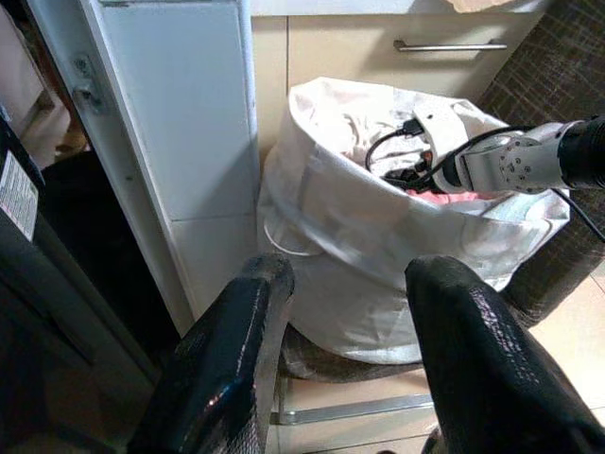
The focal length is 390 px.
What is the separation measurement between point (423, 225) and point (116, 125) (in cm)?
32.2

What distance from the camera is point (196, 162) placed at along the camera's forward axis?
0.447 m

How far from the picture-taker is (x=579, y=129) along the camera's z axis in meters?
0.301

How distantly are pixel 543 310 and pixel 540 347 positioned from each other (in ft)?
2.060

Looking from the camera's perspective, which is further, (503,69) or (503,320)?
(503,69)

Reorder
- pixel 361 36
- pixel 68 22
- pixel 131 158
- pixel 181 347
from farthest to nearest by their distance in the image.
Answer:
pixel 361 36 > pixel 131 158 > pixel 68 22 > pixel 181 347

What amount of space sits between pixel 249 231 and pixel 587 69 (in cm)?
51.6

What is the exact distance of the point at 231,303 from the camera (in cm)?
7.1

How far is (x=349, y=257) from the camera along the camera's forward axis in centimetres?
40.9

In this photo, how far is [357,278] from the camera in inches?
16.58

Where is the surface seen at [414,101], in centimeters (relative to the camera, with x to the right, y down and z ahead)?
(16.7, -19.6, 59.3)

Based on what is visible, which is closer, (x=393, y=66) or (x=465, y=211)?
(x=465, y=211)

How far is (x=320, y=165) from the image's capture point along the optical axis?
0.380 metres

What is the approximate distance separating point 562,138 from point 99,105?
415 mm

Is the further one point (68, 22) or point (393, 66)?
point (393, 66)

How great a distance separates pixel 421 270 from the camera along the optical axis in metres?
0.094

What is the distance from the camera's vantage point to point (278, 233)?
17.21 inches

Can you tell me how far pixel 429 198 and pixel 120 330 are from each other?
0.463 m

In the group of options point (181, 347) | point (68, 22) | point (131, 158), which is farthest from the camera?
point (131, 158)

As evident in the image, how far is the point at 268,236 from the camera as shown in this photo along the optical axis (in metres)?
0.436

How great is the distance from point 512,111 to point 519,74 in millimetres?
60

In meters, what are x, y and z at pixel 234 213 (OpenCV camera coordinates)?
(-0.097, -0.020, 0.519)

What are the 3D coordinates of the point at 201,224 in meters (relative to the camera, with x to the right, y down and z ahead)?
(-0.142, -0.005, 0.517)
